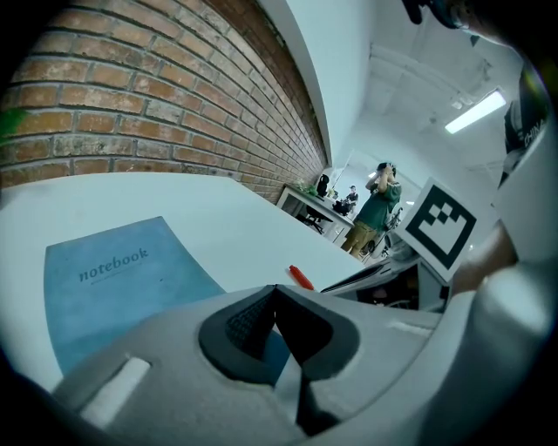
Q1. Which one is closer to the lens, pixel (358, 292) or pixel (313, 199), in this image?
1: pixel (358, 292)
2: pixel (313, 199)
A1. 1

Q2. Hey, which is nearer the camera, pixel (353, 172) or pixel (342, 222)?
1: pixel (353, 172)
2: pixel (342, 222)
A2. 2

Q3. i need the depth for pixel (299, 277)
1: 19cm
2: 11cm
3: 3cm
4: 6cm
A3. 1

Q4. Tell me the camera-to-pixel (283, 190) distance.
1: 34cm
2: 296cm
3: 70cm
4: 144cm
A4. 4

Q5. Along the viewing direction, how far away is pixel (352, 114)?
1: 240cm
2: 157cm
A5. 2

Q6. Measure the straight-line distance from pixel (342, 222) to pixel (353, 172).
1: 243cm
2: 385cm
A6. 1

